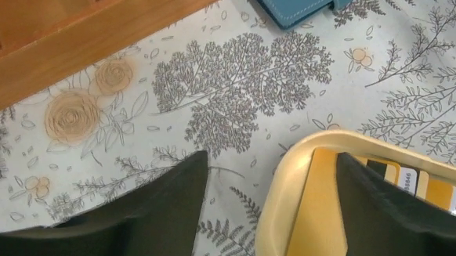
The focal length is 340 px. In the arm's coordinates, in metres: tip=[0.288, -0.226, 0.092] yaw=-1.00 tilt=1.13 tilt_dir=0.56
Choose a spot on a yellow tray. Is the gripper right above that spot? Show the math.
Yellow tray: at (273, 221)
Going straight down, the gripper lands at: (272, 173)
Error right in the picture ≈ 0.001 m
Error up in the picture ≈ -0.032 m
Picture right, in the arm's axes = (cos(yaw), sin(yaw)) = (cos(-1.00), sin(-1.00)) = (0.540, -0.841)
Picture up, in the arm's axes = (-sin(yaw), cos(yaw)) = (0.841, 0.540)
Move = error right · picture right + error up · picture up = 0.001 · (0.540, -0.841) + (-0.032) · (0.841, 0.540) = (-0.026, -0.018) m
Target = tip + move = (0.288, -0.226) + (-0.026, -0.018) = (0.262, -0.244) m
Distance to move = √((-0.026)² + (-0.018)²) = 0.032 m
Lined up (within 0.02 m)? 0.032 ≥ 0.02, so no
